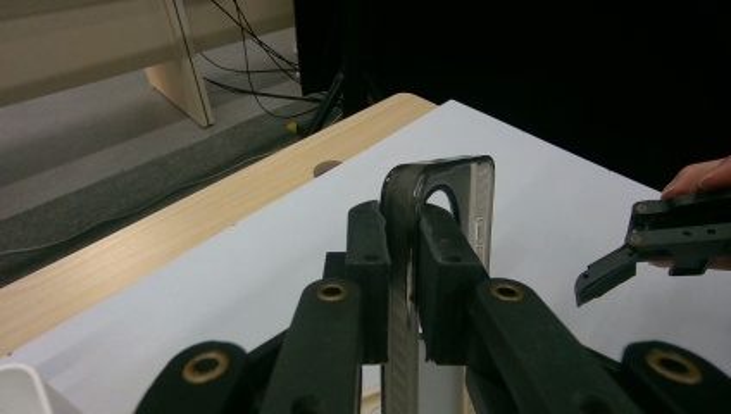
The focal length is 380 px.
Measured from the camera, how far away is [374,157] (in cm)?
48.8

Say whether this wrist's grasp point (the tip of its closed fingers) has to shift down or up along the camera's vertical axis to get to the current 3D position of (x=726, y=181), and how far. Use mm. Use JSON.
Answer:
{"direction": "up", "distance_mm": 22}

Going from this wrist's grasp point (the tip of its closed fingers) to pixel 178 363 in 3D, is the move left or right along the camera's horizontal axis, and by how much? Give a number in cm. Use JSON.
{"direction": "left", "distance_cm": 3.8}

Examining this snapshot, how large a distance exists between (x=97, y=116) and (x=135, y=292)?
184.3 centimetres

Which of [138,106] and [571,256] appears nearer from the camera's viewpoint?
[571,256]

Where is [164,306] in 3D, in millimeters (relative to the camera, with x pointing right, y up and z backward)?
(-176, -86, -326)

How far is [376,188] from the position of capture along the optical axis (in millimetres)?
446

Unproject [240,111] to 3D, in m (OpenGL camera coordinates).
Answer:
(-0.607, 0.470, -1.818)

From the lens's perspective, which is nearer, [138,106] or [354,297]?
[354,297]

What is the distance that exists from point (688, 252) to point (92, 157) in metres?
1.879

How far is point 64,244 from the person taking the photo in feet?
4.003

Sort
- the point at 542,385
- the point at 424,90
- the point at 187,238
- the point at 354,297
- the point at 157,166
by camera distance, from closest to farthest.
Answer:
1. the point at 542,385
2. the point at 354,297
3. the point at 187,238
4. the point at 424,90
5. the point at 157,166

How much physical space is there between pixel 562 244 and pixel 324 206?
0.259m

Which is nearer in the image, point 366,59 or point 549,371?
point 549,371

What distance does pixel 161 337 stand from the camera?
1.003 feet

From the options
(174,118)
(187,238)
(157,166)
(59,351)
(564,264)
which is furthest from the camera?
(174,118)

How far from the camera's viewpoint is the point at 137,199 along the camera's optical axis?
4.503 ft

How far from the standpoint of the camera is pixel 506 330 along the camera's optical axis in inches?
2.37

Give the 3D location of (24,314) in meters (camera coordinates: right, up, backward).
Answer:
(-0.311, -0.098, -0.339)

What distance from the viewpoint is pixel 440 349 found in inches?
3.15

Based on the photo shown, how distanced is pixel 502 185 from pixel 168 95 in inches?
73.99

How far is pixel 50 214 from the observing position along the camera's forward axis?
4.281ft

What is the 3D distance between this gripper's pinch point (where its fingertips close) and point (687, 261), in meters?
0.197

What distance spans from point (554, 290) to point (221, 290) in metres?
0.310

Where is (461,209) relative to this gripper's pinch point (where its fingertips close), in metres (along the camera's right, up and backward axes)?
(0.024, 0.007, -0.018)

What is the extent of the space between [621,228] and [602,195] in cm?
5.3

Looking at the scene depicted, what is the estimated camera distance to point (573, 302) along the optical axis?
0.344 metres
